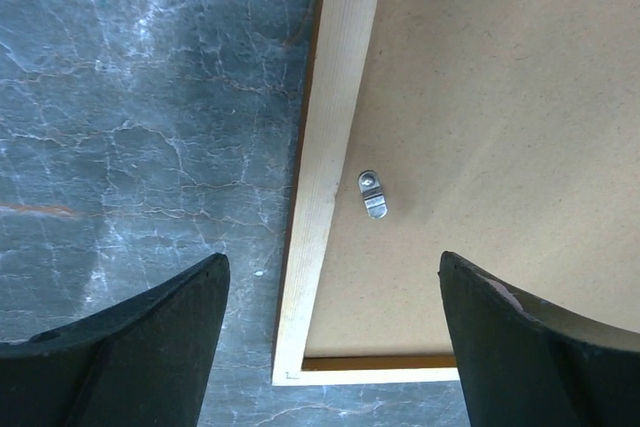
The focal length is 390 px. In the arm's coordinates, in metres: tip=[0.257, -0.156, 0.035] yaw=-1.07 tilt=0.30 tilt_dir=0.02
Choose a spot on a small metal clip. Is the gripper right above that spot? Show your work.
Small metal clip: pixel (369, 182)
Spot straight below the gripper: (330, 250)
Gap right in the image ≈ 0.019 m
Gap up in the image ≈ 0.020 m
Image right, in the arm's axes = (cos(yaw), sin(yaw)) = (cos(-1.07), sin(-1.07)) = (0.480, -0.877)
Image up, in the arm's axes = (-sin(yaw), cos(yaw)) = (0.877, 0.480)
Move = gap right * image right + gap up * image up = 0.019 * (0.480, -0.877) + 0.020 * (0.877, 0.480) = (0.027, -0.007) m
Target = tip + move = (0.257, -0.156) + (0.027, -0.007) = (0.284, -0.163) m
Distance to move = sqrt(0.027^2 + (-0.007)^2) = 0.028 m
Lined up (within 0.02 m)? 0.028 >= 0.02, so no
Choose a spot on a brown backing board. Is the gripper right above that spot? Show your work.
Brown backing board: pixel (529, 133)
Spot straight below the gripper: (330, 250)
Gap right in the image ≈ 0.085 m
Gap up in the image ≈ 0.037 m
Image right, in the arm's axes = (cos(yaw), sin(yaw)) = (cos(-1.07), sin(-1.07)) = (0.480, -0.877)
Image up, in the arm's axes = (-sin(yaw), cos(yaw)) = (0.877, 0.480)
Move = gap right * image right + gap up * image up = 0.085 * (0.480, -0.877) + 0.037 * (0.877, 0.480) = (0.073, -0.057) m
Target = tip + move = (0.257, -0.156) + (0.073, -0.057) = (0.330, -0.213) m
Distance to move = sqrt(0.073^2 + (-0.057)^2) = 0.093 m
Lined up (within 0.02 m)? 0.093 >= 0.02, so no
